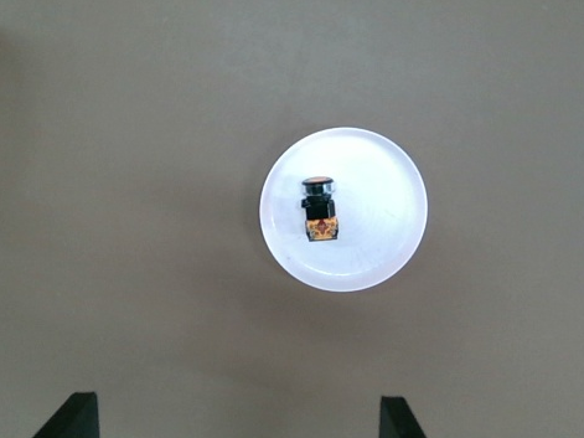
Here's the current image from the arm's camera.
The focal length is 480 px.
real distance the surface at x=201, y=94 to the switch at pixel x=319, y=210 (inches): 7.2
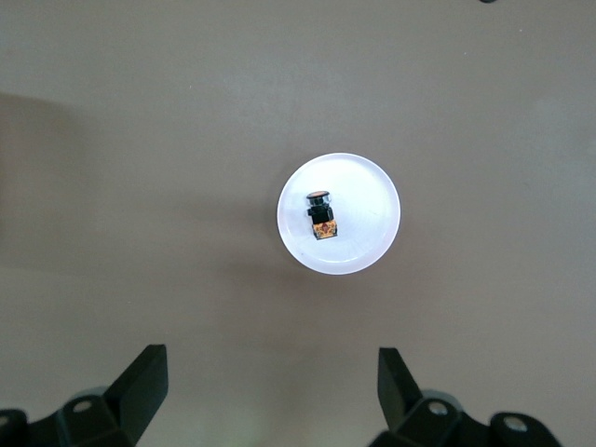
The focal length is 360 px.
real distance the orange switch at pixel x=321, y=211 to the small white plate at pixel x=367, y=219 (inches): 3.1
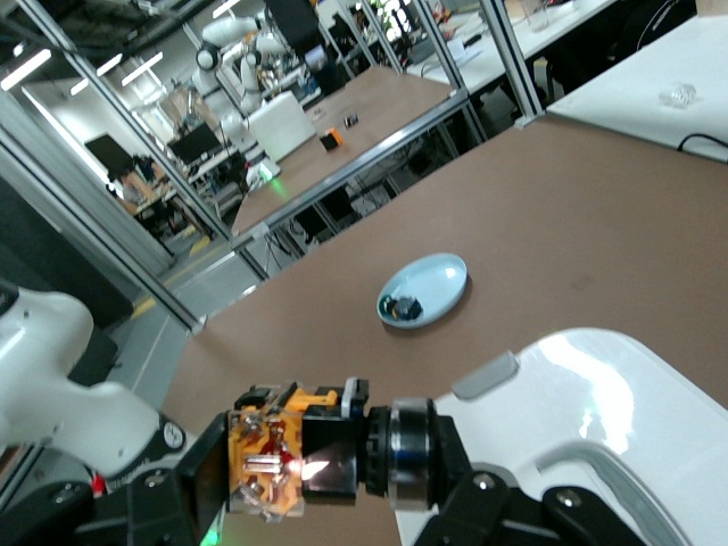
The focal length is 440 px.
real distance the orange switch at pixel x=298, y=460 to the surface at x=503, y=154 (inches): 43.6
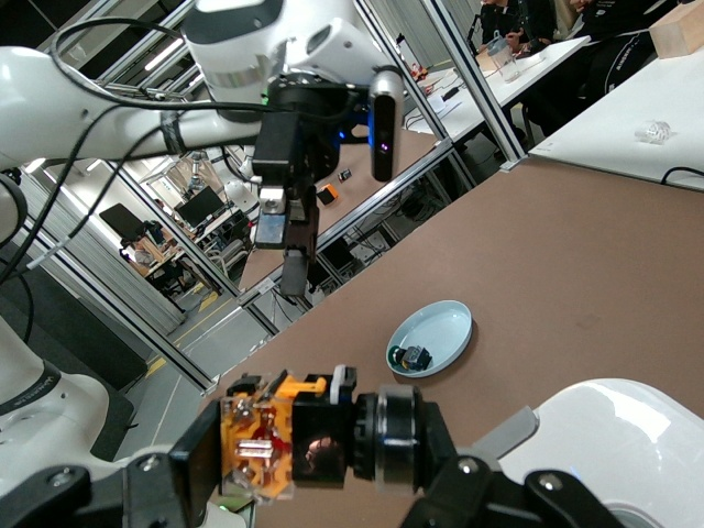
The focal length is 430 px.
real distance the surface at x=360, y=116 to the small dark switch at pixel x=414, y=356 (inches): 20.2
